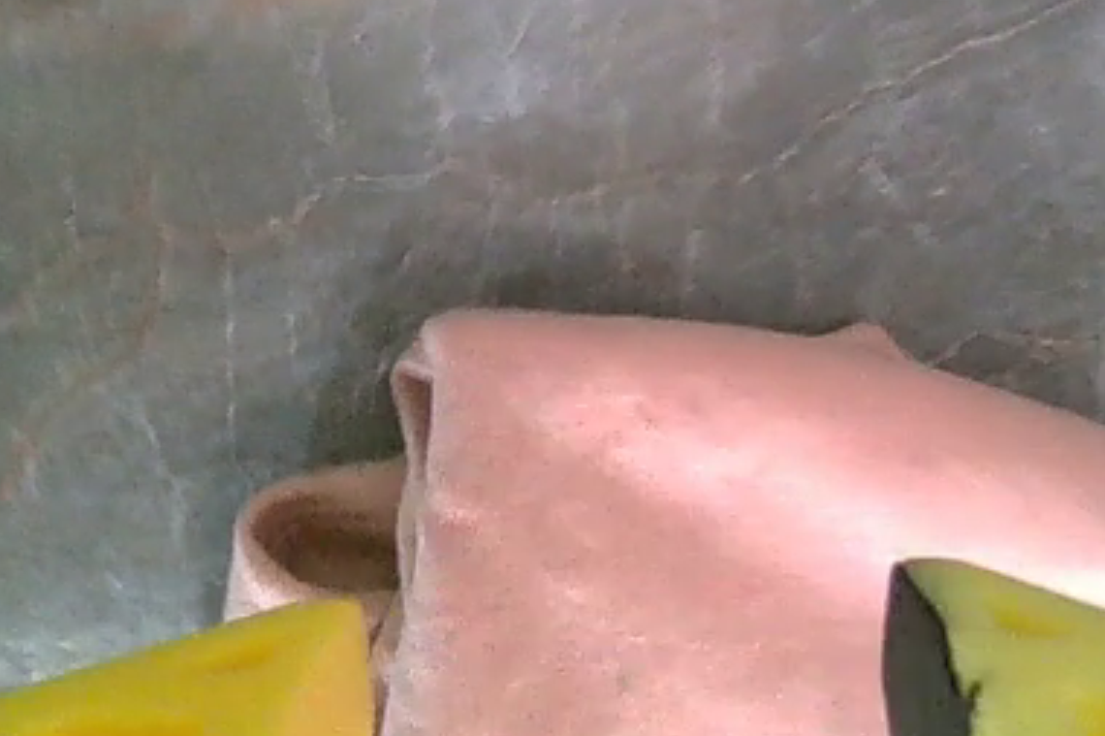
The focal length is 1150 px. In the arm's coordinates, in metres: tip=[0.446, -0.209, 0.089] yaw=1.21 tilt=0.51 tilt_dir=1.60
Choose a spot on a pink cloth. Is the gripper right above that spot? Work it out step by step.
Pink cloth: at (658, 519)
Spot straight below the gripper: (451, 419)
Error right in the image ≈ 0.026 m
Error up in the image ≈ -0.018 m
Image right, in the arm's axes = (cos(yaw), sin(yaw)) = (cos(1.21), sin(1.21)) = (0.353, 0.936)
Image up, in the arm's axes = (-sin(yaw), cos(yaw)) = (-0.936, 0.353)
Move = error right × image right + error up × image up = 0.026 × (0.353, 0.936) + (-0.018) × (-0.936, 0.353) = (0.026, 0.018) m
Target = tip + move = (0.446, -0.209) + (0.026, 0.018) = (0.472, -0.191) m
Length of the move = √(0.026² + 0.018²) = 0.032 m
Lined up (within 0.02 m)? 0.032 ≥ 0.02, so no
